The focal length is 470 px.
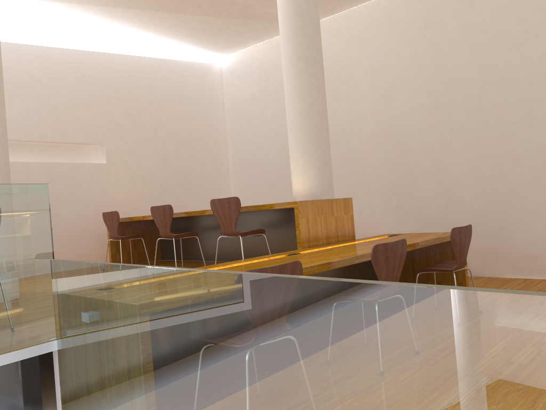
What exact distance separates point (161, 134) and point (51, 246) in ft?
16.5

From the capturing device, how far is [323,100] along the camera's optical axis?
4.80 metres

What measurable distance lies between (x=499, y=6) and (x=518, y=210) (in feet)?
7.12

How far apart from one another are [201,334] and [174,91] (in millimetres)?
6565

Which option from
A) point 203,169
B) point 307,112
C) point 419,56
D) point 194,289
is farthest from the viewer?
point 203,169

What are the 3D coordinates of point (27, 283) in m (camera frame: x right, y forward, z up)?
(-1.16, 2.25, -0.37)

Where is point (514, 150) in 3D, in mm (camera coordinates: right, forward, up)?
(2550, 4986, 571)

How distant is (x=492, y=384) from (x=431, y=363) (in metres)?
0.10

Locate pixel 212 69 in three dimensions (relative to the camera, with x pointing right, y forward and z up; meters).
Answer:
(-1.02, 7.99, 2.28)

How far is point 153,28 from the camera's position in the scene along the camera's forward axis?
21.7 feet

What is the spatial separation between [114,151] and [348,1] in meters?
3.73

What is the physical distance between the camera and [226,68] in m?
8.03

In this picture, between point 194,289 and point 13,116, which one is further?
point 13,116

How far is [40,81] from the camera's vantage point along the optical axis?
234 inches

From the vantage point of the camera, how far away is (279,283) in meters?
1.09

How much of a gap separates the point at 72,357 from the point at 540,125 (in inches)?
187

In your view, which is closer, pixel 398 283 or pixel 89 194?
pixel 398 283

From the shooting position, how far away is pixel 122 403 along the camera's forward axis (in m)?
1.78

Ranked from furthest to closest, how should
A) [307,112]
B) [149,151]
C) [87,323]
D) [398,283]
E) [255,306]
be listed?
[149,151] > [307,112] > [87,323] > [255,306] > [398,283]

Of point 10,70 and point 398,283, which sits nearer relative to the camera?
point 398,283

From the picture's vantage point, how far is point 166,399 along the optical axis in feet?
5.00

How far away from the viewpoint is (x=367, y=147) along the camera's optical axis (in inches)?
245

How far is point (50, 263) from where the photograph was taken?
2334 millimetres
